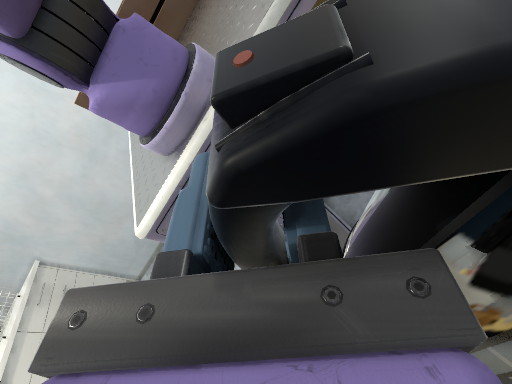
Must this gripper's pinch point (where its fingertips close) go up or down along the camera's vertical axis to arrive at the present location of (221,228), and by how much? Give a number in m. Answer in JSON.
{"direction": "down", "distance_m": 0.018}

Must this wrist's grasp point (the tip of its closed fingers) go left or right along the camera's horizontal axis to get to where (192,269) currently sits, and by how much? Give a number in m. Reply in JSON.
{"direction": "left", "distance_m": 0.018}

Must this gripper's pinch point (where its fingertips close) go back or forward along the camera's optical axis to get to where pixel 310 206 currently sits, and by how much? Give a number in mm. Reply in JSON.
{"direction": "back", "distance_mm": 45}

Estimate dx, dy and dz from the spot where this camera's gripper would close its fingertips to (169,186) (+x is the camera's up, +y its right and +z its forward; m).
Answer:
(0.001, -0.131, 0.290)

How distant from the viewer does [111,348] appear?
0.061 meters

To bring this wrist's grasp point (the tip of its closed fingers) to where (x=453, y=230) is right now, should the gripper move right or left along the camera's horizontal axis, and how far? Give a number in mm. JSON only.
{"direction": "right", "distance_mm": 62}

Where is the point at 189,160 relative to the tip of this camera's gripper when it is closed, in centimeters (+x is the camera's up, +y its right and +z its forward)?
(4.0, -9.8, 27.9)

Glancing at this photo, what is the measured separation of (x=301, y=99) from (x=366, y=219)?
13.1cm

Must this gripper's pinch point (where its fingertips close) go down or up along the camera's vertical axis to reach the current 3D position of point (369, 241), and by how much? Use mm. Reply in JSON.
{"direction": "down", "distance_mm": 31}

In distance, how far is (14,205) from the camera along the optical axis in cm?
202.0

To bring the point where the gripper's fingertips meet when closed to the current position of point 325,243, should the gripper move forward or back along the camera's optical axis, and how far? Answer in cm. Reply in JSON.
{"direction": "back", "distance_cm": 5.6}

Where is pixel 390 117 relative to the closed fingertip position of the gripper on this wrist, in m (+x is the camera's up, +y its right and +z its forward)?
(0.005, 0.022, -0.088)

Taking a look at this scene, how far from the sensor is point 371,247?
13.0 cm

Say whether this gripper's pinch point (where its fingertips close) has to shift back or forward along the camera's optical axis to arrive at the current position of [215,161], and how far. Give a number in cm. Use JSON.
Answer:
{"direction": "back", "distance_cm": 7.1}

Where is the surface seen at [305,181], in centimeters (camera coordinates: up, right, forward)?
(0.2, 1.0, 5.7)

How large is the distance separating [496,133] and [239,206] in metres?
0.050

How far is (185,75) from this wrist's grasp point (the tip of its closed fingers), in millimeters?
335

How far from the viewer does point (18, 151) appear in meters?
1.858

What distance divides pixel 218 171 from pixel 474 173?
52 mm

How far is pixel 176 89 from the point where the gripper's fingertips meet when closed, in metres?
0.316
